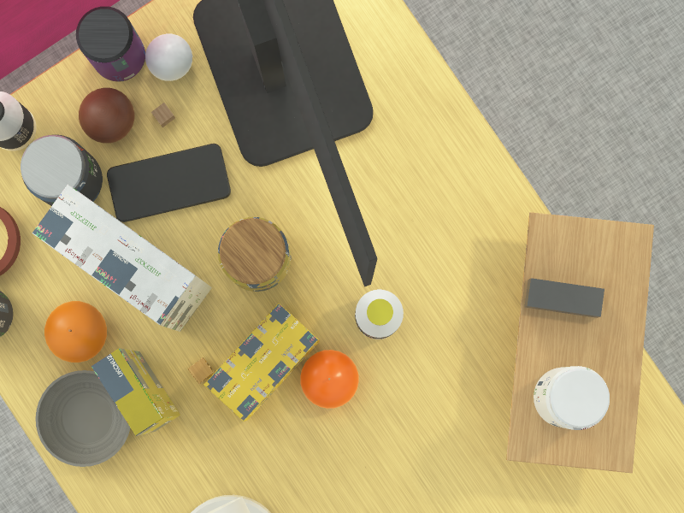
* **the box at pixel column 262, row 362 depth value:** 6 feet.
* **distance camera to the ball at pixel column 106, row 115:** 6 feet.
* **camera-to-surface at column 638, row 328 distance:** 6 feet.
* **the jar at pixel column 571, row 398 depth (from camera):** 5 feet.
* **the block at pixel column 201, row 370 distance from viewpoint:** 6 feet.
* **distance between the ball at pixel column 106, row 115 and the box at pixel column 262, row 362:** 1 foot.
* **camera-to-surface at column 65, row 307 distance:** 6 feet.
